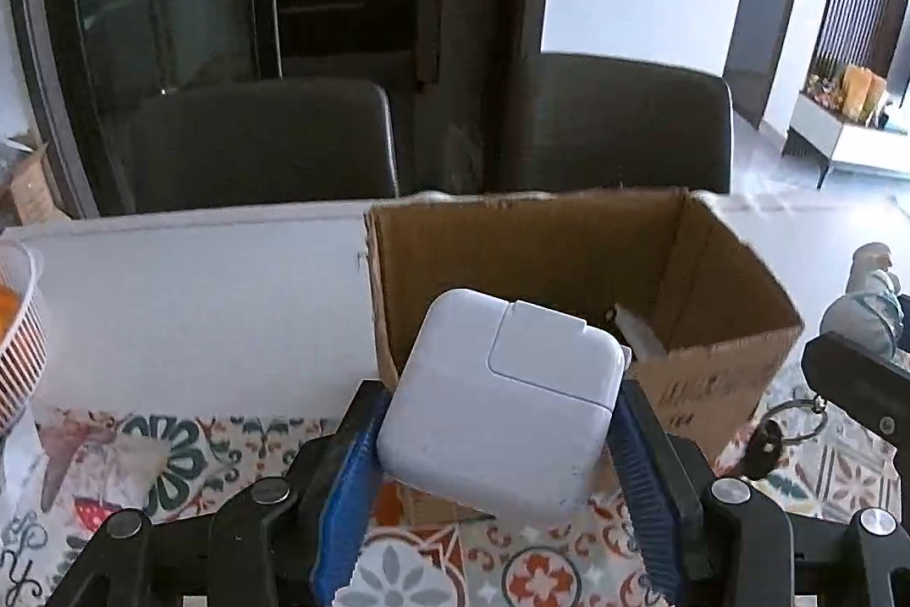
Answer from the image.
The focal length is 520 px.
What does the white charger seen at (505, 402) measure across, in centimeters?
4.3
